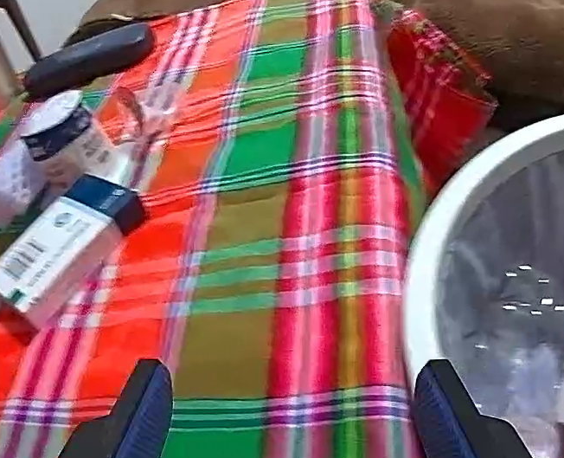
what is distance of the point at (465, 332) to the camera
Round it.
roughly 23 centimeters
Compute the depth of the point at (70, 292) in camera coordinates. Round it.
roughly 27 centimeters
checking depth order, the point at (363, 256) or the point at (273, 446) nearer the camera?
the point at (273, 446)
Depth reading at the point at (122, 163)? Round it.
roughly 35 centimeters
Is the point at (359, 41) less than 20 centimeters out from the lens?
no
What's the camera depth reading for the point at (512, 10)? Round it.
roughly 43 centimeters
